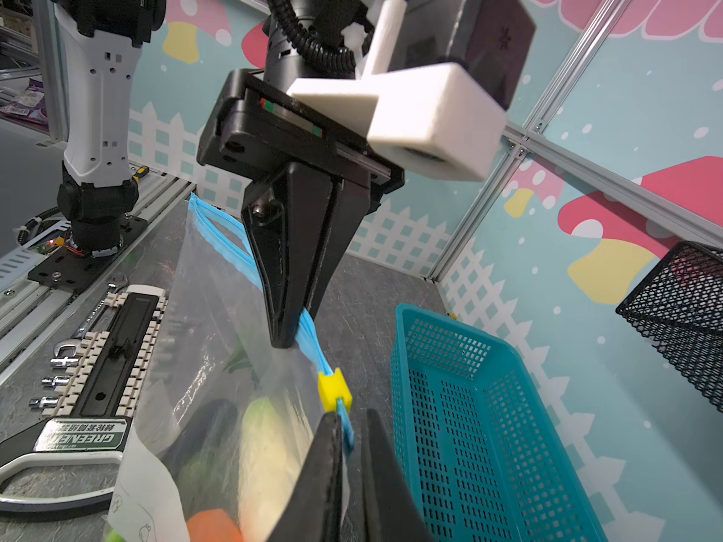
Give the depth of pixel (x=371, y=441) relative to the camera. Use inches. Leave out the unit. 3.1
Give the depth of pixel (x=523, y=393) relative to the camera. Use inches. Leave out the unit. 21.6
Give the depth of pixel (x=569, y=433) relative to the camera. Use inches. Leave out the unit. 19.7
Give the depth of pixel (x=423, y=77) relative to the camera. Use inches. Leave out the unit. 3.1
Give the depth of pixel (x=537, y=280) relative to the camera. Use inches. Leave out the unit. 24.8
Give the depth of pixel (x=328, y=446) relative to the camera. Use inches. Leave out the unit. 3.1
